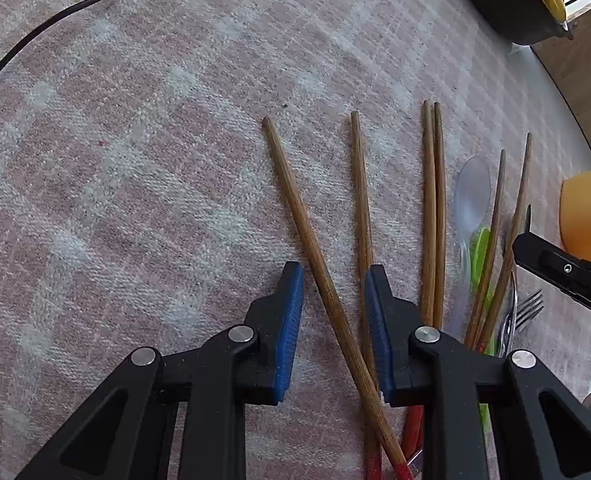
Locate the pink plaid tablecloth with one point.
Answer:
(130, 134)

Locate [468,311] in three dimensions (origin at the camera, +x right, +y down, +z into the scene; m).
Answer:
(0.103, 0.047, 0.174)

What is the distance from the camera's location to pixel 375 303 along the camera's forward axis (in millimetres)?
97

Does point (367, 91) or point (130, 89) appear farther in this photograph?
point (367, 91)

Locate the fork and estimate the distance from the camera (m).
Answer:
(520, 315), 0.198 m

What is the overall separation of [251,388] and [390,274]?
10.0 cm

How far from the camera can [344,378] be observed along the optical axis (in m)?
0.14

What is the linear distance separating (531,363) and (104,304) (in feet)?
0.43

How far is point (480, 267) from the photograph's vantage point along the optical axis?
0.17 meters

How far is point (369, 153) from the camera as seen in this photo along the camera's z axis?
6.03 inches

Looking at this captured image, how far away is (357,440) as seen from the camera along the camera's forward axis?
5.34 inches

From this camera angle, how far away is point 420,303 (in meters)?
0.16

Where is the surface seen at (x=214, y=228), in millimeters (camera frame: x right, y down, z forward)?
(-30, -4, 119)

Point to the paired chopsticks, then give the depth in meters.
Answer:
(432, 196), 0.163 meters

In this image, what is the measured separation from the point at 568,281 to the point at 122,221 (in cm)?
21.8

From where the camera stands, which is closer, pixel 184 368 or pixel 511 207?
pixel 184 368

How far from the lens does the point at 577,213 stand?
0.24 m

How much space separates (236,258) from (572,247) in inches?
13.45

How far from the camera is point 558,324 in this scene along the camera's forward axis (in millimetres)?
243

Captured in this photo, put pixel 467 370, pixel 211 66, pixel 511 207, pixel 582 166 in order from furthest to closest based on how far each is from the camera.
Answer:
pixel 582 166
pixel 511 207
pixel 211 66
pixel 467 370
